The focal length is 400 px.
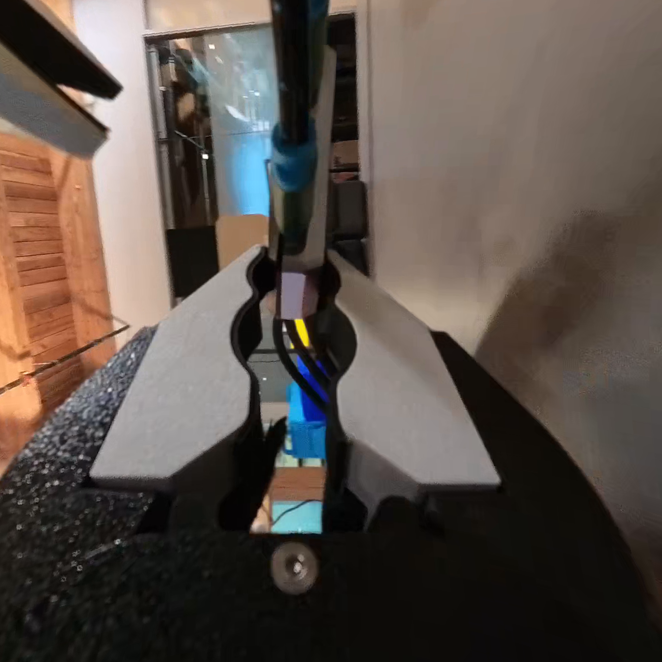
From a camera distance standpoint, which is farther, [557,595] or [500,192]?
[500,192]

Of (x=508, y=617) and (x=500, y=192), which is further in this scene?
(x=500, y=192)

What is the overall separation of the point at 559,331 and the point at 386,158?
0.297 metres

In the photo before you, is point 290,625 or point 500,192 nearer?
point 290,625

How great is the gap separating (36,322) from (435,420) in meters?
4.253

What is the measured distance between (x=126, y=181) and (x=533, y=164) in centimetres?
437.6

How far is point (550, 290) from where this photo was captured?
10.6 centimetres

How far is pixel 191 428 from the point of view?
0.071 metres

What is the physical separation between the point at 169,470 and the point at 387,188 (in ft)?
1.106

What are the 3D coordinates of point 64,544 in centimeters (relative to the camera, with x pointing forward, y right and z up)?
(5.5, -3.7, -2.9)

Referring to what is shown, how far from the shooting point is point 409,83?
0.245m

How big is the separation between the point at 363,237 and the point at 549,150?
462 mm

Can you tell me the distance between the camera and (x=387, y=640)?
0.048m

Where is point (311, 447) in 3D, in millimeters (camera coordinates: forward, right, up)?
(2311, -127, -638)

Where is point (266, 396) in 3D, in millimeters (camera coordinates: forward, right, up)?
(4341, -719, -679)

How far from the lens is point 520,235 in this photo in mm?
119

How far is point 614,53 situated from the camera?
77mm

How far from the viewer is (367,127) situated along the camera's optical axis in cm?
47.5

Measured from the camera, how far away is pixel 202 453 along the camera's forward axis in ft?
0.221

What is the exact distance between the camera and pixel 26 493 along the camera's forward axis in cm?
5.9
